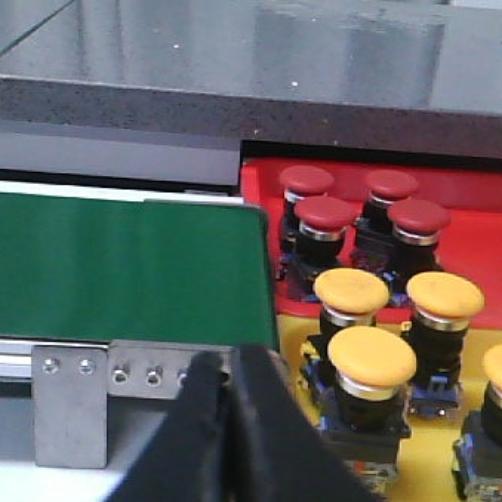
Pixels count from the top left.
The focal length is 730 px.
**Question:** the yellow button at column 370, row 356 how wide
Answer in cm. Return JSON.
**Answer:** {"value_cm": 3.7}

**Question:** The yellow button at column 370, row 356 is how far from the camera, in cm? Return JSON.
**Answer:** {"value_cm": 31.5}

